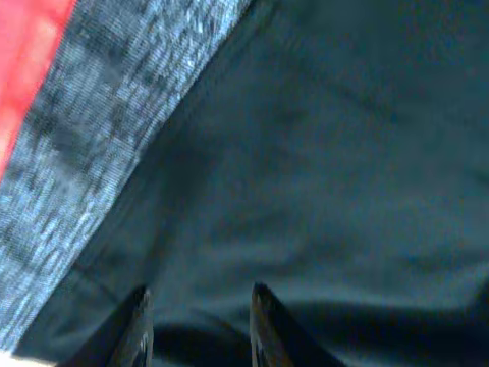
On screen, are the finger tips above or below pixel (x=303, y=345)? above
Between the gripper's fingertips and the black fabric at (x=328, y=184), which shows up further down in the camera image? the gripper's fingertips
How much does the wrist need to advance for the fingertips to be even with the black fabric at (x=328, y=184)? roughly 3.7cm
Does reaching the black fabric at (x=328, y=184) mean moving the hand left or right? right
